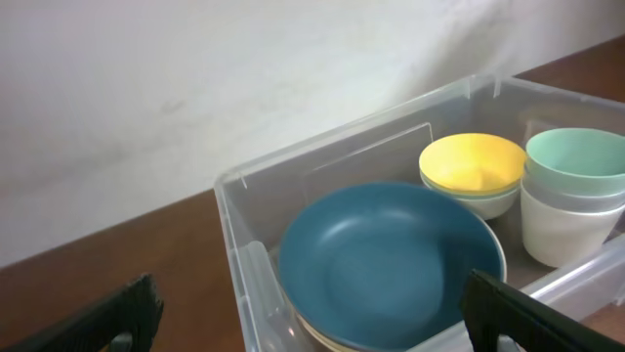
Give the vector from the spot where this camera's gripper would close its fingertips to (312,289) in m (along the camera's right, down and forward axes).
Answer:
(-0.001, 0.079, 0.222)

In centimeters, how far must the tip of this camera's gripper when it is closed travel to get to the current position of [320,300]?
23.3

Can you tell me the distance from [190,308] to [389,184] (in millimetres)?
286

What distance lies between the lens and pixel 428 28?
0.60 metres

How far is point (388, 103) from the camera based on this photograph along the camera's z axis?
65.5cm

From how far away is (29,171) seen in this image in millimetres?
511

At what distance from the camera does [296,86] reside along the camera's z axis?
0.58 metres

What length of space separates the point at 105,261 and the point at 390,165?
467mm

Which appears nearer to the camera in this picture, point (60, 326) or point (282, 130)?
point (60, 326)

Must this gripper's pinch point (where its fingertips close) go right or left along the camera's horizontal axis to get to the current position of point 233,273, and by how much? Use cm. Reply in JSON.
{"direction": "left", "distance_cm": 6.2}

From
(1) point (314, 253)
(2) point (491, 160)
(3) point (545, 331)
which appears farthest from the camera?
(2) point (491, 160)

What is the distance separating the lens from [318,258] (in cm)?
35.1

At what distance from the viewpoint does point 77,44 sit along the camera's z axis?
1.499ft

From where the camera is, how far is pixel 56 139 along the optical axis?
0.50m

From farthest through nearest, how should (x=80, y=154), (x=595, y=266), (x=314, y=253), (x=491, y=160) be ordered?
1. (x=80, y=154)
2. (x=491, y=160)
3. (x=314, y=253)
4. (x=595, y=266)

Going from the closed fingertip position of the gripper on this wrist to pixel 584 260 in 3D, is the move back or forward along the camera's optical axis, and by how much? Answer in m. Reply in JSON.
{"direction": "forward", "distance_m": 0.088}

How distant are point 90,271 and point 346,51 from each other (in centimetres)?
56.3

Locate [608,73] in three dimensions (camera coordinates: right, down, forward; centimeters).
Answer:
(57.9, -20.2, 61.6)

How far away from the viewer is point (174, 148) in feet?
1.85

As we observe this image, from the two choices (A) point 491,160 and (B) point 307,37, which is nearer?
(A) point 491,160

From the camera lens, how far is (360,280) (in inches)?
13.10

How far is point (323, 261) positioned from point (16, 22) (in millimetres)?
520

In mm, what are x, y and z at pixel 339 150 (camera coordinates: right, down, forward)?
(33, -34, 407)

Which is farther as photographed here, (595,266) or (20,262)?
(20,262)

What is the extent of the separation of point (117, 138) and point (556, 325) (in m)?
0.61

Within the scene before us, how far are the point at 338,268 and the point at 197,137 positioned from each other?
36.5 cm

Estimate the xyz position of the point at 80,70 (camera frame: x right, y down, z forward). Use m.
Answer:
(-0.350, -0.159, 0.472)
